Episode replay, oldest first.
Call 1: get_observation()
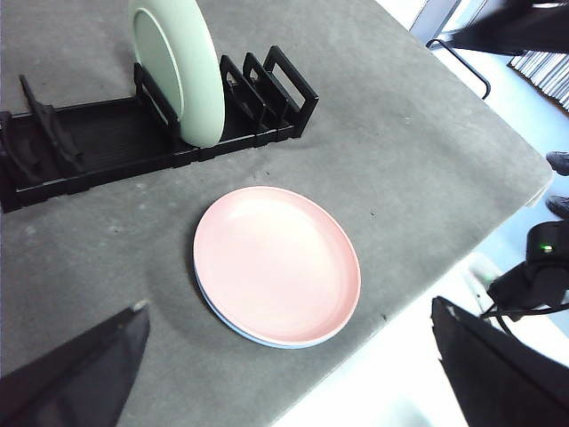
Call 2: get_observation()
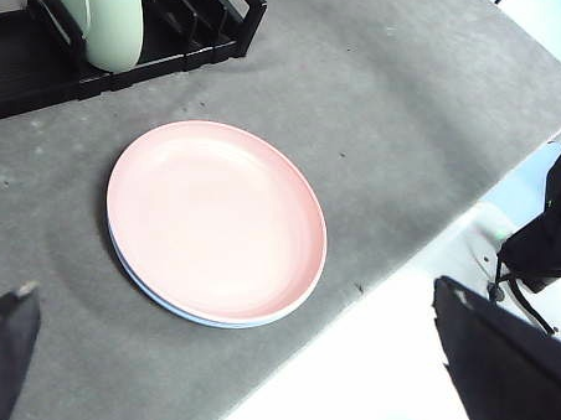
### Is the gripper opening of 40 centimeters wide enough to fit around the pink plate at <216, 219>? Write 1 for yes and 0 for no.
1

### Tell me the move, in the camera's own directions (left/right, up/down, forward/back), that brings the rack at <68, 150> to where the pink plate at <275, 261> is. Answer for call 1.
23.4 centimeters right, 12.9 centimeters down, 2.5 centimeters forward

